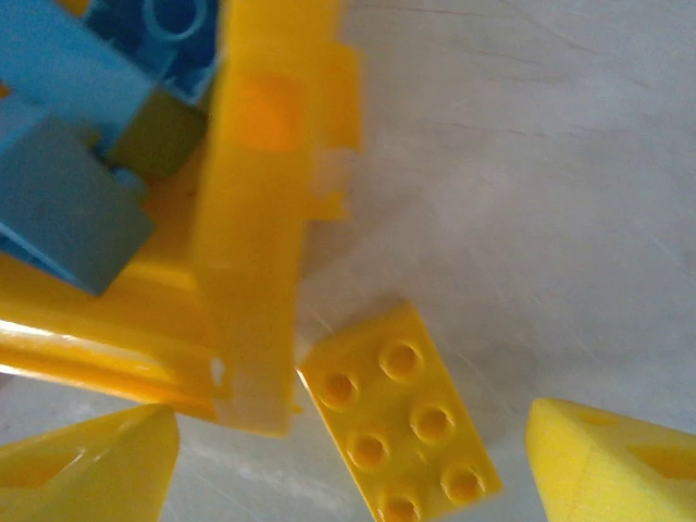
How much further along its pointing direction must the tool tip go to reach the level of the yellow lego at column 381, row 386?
I'd say 9 millimetres.
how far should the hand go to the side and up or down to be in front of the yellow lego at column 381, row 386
7 millimetres to the right and 2 millimetres up should do it.
